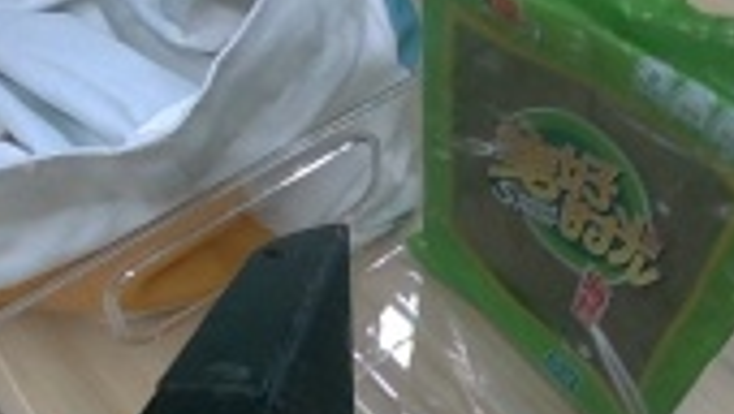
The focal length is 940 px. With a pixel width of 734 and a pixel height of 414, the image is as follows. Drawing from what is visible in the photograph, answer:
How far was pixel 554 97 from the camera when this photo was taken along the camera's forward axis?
21.0 centimetres

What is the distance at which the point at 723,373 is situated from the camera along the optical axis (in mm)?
293

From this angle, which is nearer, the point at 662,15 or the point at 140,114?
the point at 662,15

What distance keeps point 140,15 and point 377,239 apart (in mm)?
128

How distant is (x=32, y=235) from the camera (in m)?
0.245

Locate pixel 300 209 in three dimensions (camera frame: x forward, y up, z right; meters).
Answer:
(0.302, -0.001, -0.020)

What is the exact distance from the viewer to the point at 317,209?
307 millimetres

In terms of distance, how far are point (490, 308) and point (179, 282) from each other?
0.095 meters

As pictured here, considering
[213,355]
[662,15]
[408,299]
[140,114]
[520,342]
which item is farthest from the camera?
[140,114]

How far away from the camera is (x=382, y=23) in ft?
0.936

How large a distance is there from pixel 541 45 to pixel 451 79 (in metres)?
0.039

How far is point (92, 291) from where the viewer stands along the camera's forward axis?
0.282 m

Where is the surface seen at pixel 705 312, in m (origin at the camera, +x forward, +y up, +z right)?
(0.206, -0.024, 0.078)

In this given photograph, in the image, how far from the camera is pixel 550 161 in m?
0.226

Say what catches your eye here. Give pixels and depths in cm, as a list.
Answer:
- green foil snack packet (619, 213): 21.4 cm

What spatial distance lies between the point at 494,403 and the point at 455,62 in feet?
0.371

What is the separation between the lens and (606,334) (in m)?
0.242

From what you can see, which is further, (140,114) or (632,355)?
(140,114)
